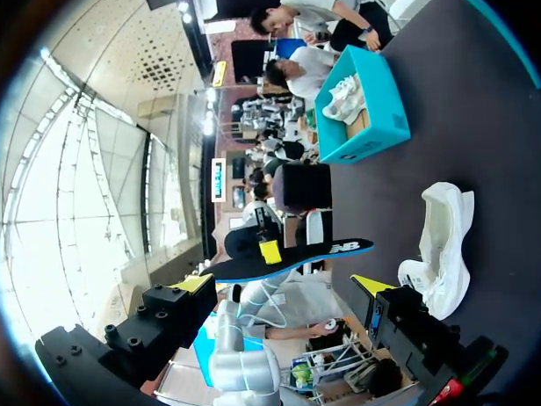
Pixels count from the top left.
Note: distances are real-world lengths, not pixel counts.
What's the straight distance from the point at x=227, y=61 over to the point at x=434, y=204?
7.03 m
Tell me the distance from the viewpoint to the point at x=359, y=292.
0.09 m
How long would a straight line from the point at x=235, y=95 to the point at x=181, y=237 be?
5.71 m
